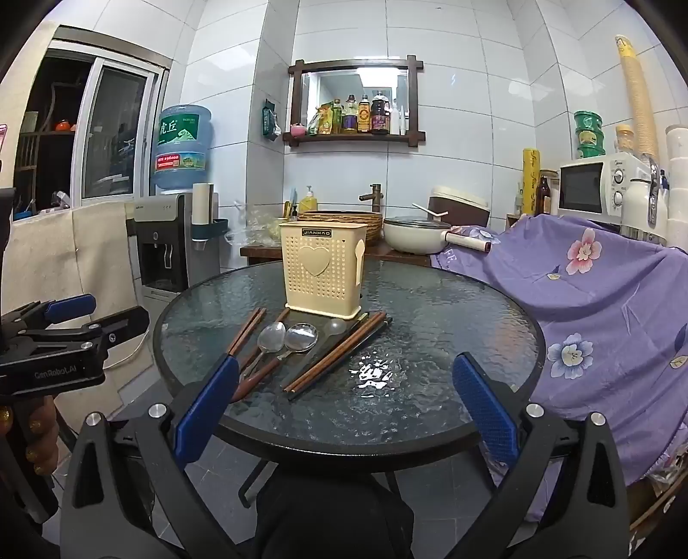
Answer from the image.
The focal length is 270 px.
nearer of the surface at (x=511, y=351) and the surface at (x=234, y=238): the surface at (x=511, y=351)
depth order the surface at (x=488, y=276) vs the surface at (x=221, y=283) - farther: the surface at (x=488, y=276)
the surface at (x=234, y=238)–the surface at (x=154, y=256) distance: 16.1 in
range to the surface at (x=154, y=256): 39.0 in
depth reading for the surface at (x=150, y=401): 38.4 in
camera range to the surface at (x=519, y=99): 40.4 in
